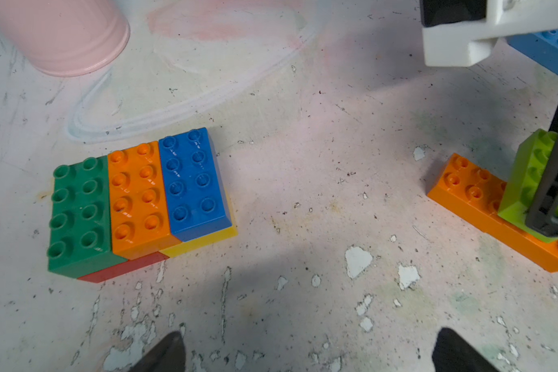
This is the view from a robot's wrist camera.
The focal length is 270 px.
**Question:** If the photo were read like a map with north at the top, which of the finished block at pixel [200, 215] or the lime brick at pixel [534, 151] would be further north?
**Answer:** the lime brick

**Question:** Counting pixel columns from the left edge, does the lime brick at pixel [534, 151] sit in a higher-numbered column than the finished block at pixel [200, 215]?
**Answer:** yes

**Question:** To widen the gap between the lime brick at pixel [534, 151] and the finished block at pixel [200, 215] by moving only the lime brick at pixel [534, 151], should it be shoved left or right in the image?
**Answer:** right

